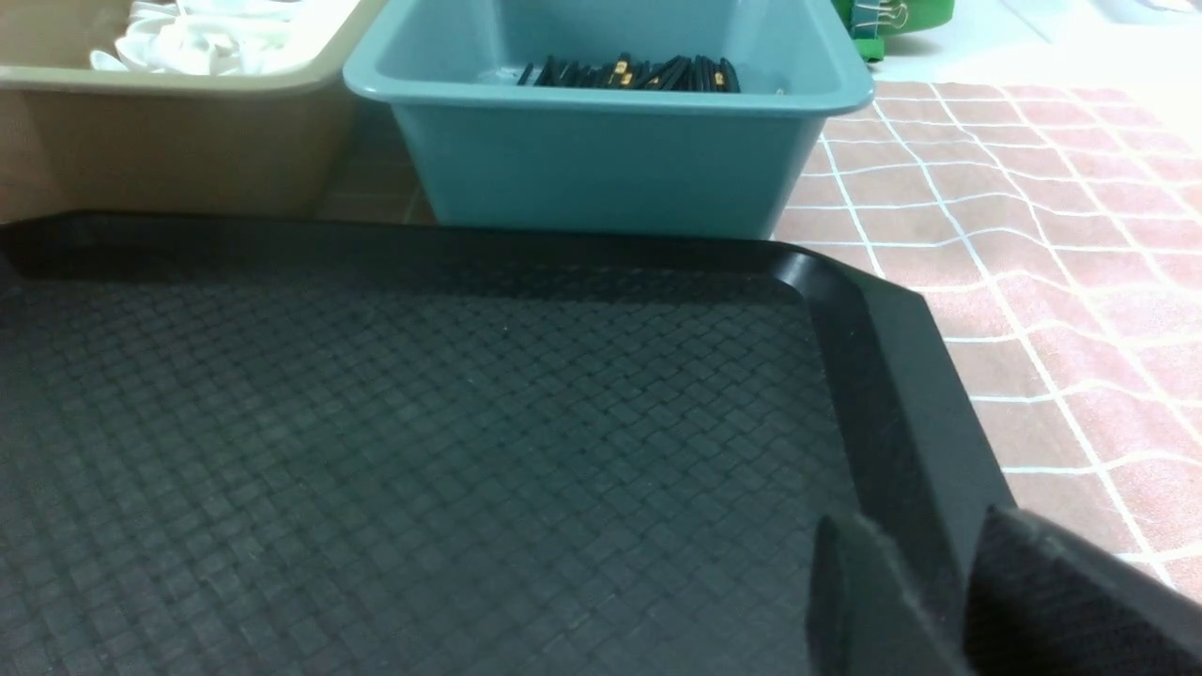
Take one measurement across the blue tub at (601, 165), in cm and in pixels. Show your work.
Real size ≈ 18.6 cm
Opposite edges: (395, 119), (826, 119)
Apparent size = 826 - 395 = 431 px
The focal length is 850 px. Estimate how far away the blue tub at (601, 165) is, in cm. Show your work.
Distance from the camera = focal length × real size / apparent size = 850 × 18.6 / 431 = 36.7 cm
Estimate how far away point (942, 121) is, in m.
0.57
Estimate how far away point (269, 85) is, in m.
0.36
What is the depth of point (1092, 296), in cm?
41.9
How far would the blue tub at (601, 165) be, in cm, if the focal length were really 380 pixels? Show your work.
Distance from the camera = focal length × real size / apparent size = 380 × 18.6 / 431 = 16.4 cm
